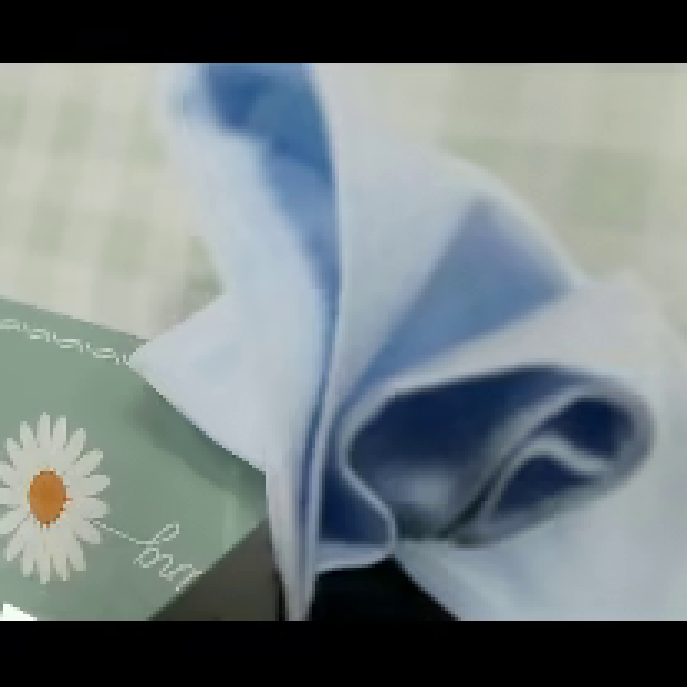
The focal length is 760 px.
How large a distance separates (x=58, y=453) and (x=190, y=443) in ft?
0.403

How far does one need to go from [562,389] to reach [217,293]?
223mm

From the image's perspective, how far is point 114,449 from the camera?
1.695 ft

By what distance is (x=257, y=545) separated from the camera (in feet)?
0.537

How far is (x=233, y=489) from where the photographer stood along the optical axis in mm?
469

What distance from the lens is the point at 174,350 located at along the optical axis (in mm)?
486

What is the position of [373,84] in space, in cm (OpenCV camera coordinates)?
(1.7, -15.1, 45.5)

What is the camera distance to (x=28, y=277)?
22.58 inches

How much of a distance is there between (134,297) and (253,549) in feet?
1.272

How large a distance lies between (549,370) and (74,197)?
1.199ft

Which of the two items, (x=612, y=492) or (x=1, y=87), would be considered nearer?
(x=612, y=492)

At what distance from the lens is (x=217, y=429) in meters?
0.467

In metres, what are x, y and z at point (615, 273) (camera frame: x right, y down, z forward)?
(0.133, -0.034, 0.386)

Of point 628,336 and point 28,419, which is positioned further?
point 28,419

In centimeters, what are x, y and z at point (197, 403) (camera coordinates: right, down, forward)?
(-9.2, 3.8, 47.4)

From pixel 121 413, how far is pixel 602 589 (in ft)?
1.056

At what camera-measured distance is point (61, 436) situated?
541mm

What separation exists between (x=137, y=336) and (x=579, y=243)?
29.1cm

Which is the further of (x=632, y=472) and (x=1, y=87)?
(x=1, y=87)

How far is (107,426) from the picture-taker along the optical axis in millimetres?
521

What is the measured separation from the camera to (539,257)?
408 millimetres
